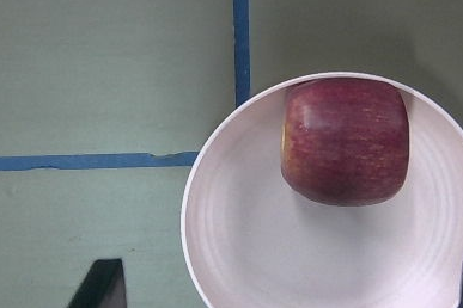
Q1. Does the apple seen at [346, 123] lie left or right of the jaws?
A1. right

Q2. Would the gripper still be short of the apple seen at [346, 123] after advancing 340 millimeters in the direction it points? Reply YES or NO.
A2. NO

